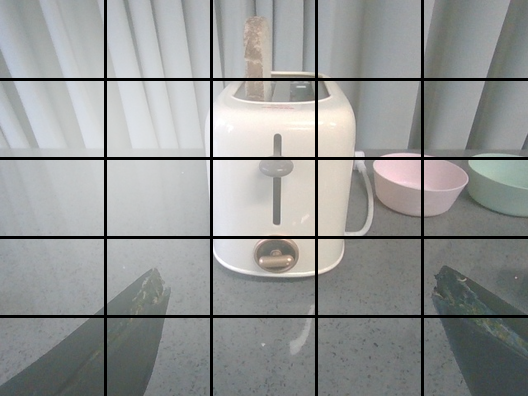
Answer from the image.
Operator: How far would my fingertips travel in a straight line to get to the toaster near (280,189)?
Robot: 0.158 m.
